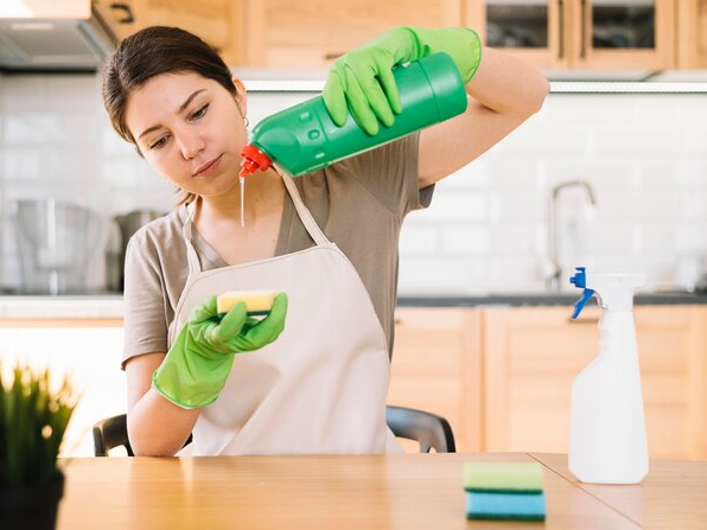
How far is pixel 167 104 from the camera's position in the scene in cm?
120

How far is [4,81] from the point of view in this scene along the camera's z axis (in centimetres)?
280

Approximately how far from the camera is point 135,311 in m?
1.29

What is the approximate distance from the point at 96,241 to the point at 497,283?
146 centimetres

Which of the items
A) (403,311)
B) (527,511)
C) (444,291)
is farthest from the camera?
(444,291)

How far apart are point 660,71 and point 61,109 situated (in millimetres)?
2141

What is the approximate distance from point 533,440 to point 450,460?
5.14ft

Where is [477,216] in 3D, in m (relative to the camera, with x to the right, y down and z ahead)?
(0.46, -0.18, 2.93)

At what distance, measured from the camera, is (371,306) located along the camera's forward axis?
4.12 feet

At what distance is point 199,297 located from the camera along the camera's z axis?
1.22 meters

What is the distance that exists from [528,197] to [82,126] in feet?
5.44

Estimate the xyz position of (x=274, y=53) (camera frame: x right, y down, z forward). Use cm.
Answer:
(-27, -72, 268)

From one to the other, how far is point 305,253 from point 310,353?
0.16 m

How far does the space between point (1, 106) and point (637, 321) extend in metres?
2.29

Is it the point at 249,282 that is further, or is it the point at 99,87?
the point at 99,87

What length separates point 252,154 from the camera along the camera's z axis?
0.91 m

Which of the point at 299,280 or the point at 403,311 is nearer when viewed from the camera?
the point at 299,280

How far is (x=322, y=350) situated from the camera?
1209 mm

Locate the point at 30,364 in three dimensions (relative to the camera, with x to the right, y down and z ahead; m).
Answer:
(-0.21, 0.06, 0.50)

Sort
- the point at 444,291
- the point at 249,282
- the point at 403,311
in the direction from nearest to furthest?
the point at 249,282, the point at 403,311, the point at 444,291

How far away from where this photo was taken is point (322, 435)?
3.94 ft

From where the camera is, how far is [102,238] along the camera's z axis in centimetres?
281

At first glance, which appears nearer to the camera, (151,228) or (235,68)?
(151,228)
